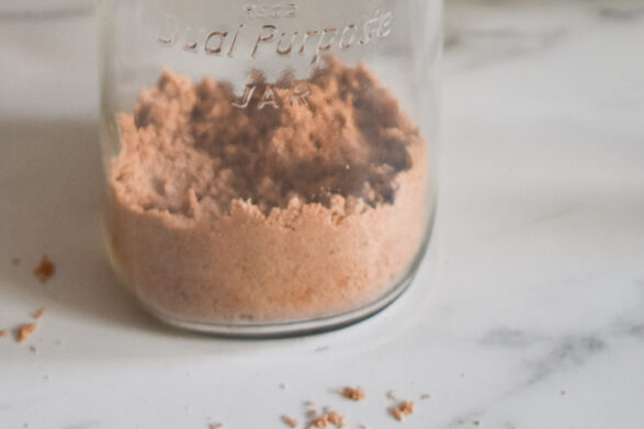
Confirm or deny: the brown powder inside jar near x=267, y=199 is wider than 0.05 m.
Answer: yes
